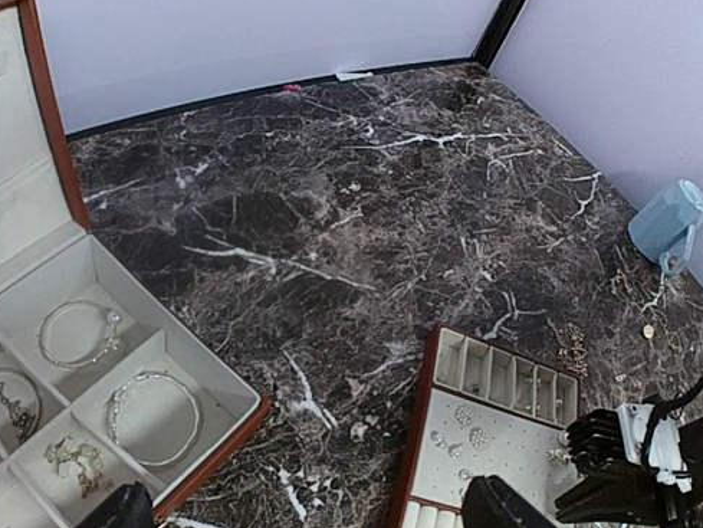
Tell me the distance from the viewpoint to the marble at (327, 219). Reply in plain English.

The distance between the lens and the marble at (327, 219) is 18.5 inches.

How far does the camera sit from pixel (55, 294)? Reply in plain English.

The depth of pixel (55, 294) is 12.1 inches.

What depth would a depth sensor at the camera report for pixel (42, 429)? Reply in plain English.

The distance from the camera to pixel (42, 429) is 9.6 inches.

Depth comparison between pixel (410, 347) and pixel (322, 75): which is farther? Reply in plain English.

Between pixel (322, 75) and pixel (410, 347), the one that lies farther from the camera is pixel (322, 75).

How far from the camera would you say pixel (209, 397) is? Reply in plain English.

The camera is separated from pixel (209, 397) by 12.8 inches.

